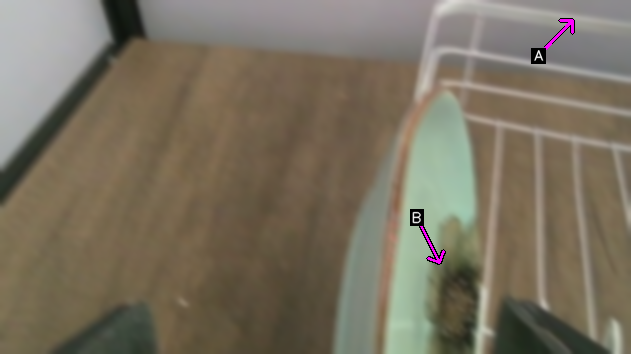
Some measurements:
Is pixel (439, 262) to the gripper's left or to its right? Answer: Right
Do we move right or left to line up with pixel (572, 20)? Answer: Right
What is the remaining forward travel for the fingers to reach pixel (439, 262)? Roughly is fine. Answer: 13 cm
